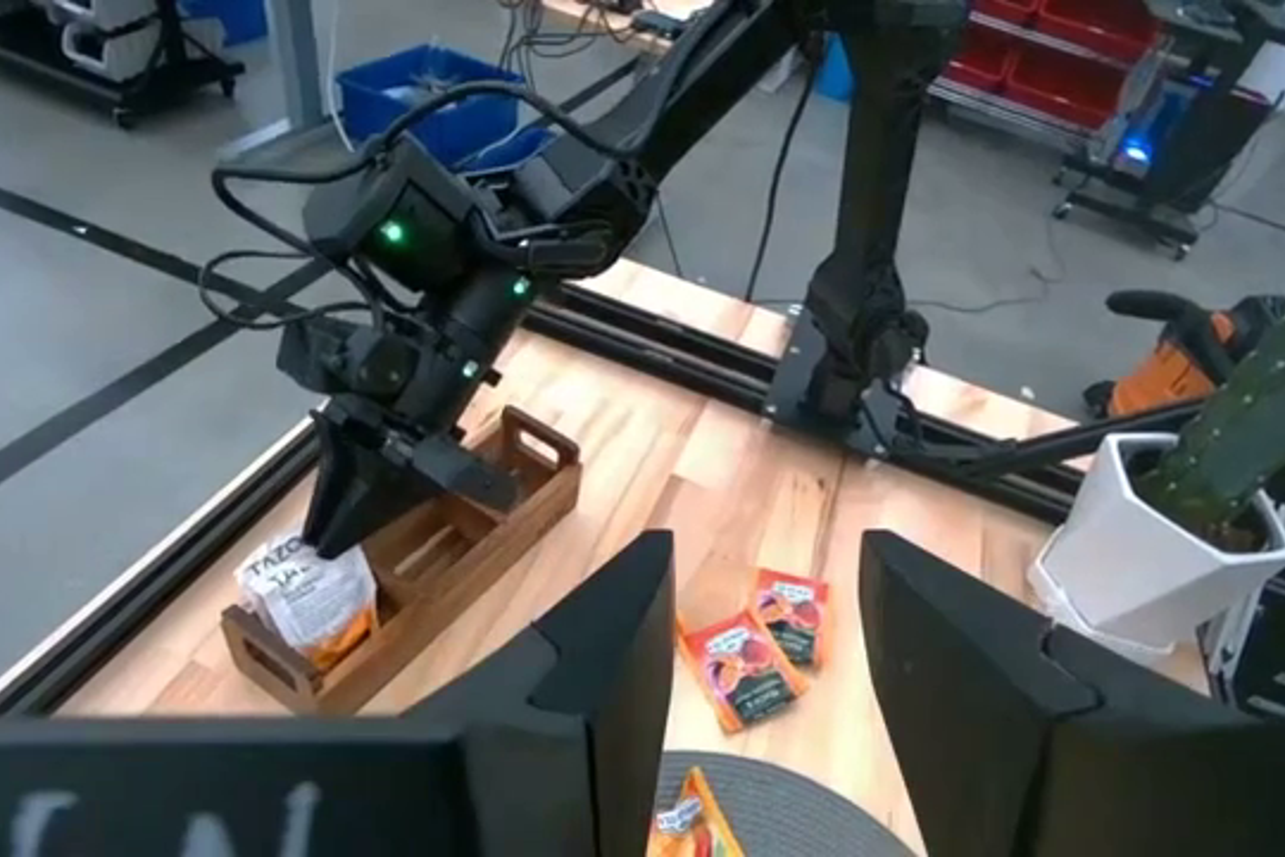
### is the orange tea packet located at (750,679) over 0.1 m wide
No.

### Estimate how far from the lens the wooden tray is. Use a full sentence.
Seen from the camera, the wooden tray lies at a depth of 0.477 m.

